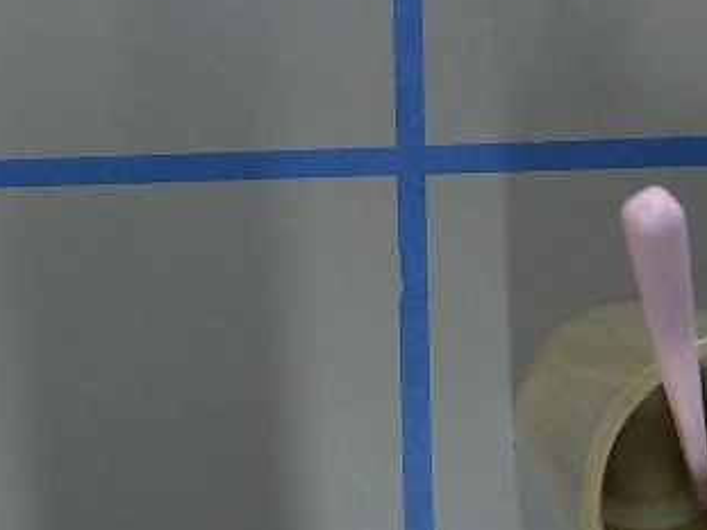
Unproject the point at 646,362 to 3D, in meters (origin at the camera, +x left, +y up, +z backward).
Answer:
(-0.064, -0.021, -0.240)

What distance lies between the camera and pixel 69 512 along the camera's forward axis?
36.8cm

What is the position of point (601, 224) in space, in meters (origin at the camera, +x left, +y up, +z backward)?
(-0.082, 0.014, -0.361)

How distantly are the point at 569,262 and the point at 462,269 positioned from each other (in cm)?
3.5

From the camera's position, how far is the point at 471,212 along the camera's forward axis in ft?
1.186

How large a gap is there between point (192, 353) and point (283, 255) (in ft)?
0.154

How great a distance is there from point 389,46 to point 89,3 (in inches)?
4.22

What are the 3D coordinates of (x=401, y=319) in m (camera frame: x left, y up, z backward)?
(-0.016, -0.018, -0.363)

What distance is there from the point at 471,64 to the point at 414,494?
147mm

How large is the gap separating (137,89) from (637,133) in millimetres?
171

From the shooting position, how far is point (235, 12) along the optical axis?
36.2cm

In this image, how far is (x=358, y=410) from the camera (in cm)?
36.5

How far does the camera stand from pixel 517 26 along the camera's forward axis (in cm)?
35.9

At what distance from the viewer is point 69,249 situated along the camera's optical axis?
0.365 metres

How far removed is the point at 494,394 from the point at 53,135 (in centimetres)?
17.8

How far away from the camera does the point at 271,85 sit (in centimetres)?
36.2

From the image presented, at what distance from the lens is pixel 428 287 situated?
0.363 m

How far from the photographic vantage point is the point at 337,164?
0.362 meters
